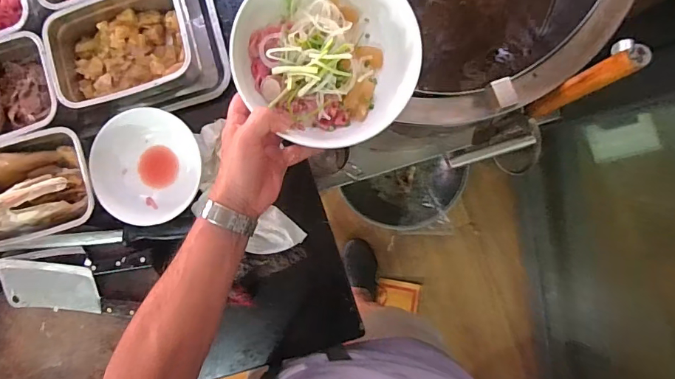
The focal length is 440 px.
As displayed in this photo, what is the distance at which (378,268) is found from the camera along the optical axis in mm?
1391

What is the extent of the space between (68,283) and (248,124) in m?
0.446

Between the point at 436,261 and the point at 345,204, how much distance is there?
0.346 m

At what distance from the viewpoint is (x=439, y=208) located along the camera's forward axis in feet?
4.278

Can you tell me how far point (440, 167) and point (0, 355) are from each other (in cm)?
109.7

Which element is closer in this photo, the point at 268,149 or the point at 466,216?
the point at 268,149

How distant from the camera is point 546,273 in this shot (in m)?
1.372

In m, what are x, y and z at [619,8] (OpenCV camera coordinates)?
(0.335, -0.219, 0.580)

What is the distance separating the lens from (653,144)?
1.308 meters

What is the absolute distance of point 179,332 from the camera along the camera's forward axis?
0.402 metres

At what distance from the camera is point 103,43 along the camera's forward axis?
0.626 meters

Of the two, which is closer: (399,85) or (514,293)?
(399,85)

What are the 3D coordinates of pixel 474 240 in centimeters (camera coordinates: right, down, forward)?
(41.2, 15.8, 143.0)

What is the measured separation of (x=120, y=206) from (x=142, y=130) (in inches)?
4.82

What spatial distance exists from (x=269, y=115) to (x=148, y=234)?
0.330 meters

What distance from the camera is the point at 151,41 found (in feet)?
2.147

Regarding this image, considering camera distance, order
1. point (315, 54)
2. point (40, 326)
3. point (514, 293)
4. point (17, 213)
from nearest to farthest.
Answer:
point (315, 54)
point (17, 213)
point (40, 326)
point (514, 293)

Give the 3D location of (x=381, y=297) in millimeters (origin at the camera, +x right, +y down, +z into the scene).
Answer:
(127, 333, 1390)

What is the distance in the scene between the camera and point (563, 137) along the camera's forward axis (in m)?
1.350

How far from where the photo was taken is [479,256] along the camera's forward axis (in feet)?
4.696

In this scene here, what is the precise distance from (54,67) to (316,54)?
42.4cm

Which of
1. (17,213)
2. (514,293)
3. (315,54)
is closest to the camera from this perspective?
(315,54)

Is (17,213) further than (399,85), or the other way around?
(17,213)
